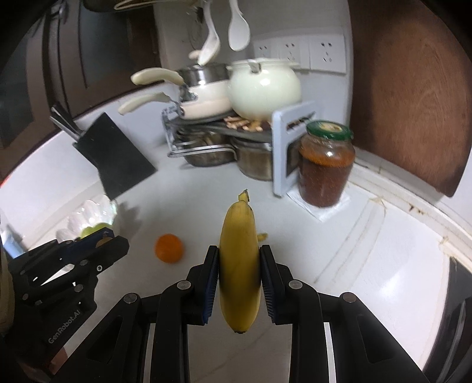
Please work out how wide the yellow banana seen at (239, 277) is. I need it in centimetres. ~2.4 cm
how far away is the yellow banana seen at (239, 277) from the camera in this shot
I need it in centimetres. ~9.9 cm
